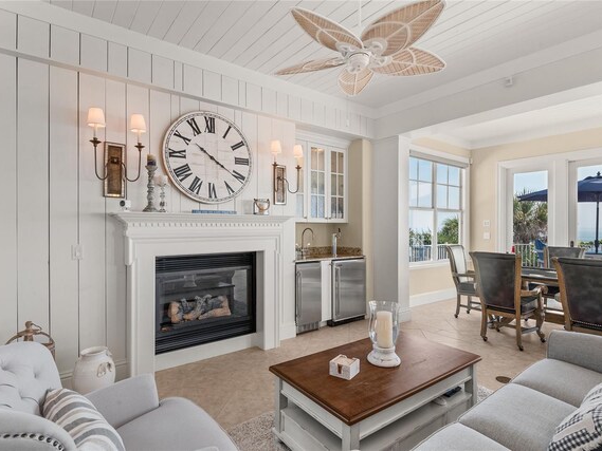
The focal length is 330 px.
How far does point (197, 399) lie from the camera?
98.9 inches

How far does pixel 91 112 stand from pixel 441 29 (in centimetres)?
293

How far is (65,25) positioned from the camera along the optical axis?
263 cm

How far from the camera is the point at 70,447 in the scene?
836 mm

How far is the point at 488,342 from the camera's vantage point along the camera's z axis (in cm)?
364

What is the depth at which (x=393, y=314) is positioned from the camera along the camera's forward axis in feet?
6.55

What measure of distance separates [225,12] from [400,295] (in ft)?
12.3

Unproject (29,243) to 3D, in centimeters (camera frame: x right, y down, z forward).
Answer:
(-207, 14, 258)

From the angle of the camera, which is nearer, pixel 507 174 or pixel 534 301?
pixel 534 301

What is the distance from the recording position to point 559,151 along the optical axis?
5115 mm

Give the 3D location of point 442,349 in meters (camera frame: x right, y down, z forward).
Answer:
(0.96, 0.84, 2.21)

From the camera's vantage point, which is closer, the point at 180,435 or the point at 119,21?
the point at 180,435

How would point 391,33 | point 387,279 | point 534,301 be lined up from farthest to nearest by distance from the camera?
point 387,279 → point 534,301 → point 391,33

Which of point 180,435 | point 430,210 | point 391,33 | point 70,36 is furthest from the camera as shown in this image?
point 430,210

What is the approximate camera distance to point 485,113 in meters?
3.56

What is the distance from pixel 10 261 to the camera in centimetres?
252

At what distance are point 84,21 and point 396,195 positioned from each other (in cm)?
374

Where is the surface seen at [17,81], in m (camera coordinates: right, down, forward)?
(-2.13, -1.08, 2.56)

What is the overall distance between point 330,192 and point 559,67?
2.80 m

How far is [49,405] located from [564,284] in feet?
12.4

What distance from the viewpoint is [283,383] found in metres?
1.90

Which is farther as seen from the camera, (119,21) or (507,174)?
(507,174)

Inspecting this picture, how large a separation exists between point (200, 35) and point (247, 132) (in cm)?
103
